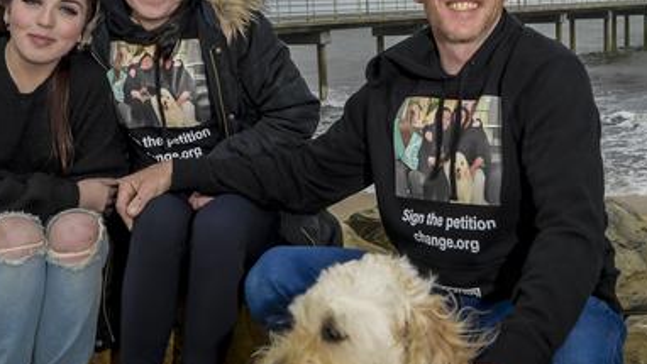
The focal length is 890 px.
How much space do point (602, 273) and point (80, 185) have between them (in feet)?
6.35

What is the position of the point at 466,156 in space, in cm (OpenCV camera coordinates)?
(47, -8, 291)

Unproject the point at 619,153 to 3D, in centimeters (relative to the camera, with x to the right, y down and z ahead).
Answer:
(494, -48, 1488)

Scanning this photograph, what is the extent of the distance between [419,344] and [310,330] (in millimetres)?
314

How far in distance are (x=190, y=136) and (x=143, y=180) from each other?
0.44 m

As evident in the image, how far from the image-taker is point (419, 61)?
311cm

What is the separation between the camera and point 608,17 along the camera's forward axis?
5153cm

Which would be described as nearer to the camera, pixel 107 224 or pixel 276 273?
pixel 276 273

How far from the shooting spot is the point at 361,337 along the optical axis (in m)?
2.32

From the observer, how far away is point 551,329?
2295 millimetres

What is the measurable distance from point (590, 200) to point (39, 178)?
6.50 ft

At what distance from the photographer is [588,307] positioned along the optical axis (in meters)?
2.66

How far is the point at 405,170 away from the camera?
3.06 metres

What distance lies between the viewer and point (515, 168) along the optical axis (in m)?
2.86

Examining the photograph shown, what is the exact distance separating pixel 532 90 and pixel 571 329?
77cm

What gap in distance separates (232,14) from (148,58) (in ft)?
1.27

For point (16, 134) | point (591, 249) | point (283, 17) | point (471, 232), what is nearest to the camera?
point (591, 249)

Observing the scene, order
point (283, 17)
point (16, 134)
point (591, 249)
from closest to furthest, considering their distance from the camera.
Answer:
point (591, 249), point (16, 134), point (283, 17)

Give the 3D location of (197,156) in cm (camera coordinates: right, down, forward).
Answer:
(-51, -10, 365)

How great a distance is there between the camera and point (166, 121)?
3672mm

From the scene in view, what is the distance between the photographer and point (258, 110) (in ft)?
12.2

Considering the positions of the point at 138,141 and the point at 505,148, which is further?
the point at 138,141

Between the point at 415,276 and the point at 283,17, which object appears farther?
the point at 283,17
